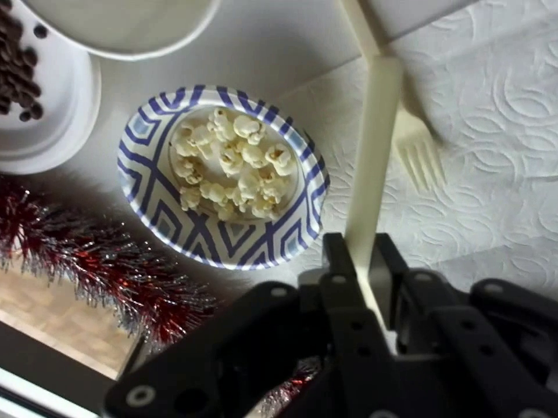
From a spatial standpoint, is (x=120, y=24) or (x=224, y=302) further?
(x=224, y=302)

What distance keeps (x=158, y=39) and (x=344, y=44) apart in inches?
5.19

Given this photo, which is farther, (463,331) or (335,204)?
(335,204)

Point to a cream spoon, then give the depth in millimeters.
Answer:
(375, 146), 155 millimeters

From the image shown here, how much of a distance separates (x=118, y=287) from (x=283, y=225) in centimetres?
16.5

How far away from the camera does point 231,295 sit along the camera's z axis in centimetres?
41.5

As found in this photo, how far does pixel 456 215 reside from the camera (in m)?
0.315

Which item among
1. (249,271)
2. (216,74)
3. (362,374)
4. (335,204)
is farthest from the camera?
(249,271)

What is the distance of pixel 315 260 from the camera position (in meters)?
0.364

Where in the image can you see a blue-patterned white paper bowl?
[232,241]

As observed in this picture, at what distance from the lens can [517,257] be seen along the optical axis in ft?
1.074

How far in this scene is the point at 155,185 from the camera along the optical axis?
32.1cm

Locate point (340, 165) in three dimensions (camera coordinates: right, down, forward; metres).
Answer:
(0.044, -0.031, 0.304)

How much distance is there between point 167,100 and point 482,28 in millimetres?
188

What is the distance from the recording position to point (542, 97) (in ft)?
0.831

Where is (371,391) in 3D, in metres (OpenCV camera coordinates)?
(0.016, 0.032, 0.075)

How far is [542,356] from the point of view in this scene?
10.9 centimetres

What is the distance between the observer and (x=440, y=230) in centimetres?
32.5

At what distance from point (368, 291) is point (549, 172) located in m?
0.194
